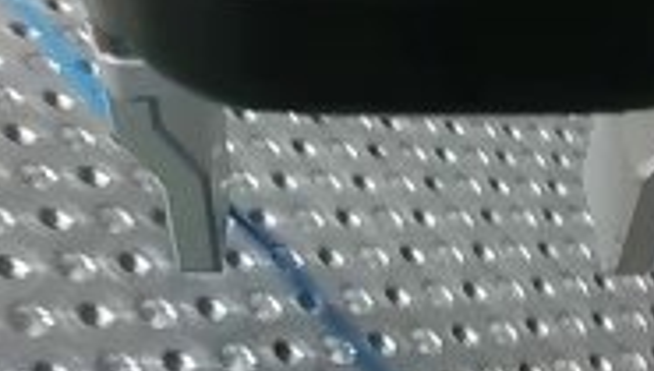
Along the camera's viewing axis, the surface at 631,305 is 13 in out.
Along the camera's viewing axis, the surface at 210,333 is 9 in out.
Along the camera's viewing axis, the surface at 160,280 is 9 in out.
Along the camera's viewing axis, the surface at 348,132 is 13 in out.
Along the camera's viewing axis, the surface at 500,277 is 12 in out.
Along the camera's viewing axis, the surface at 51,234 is 9 in out.
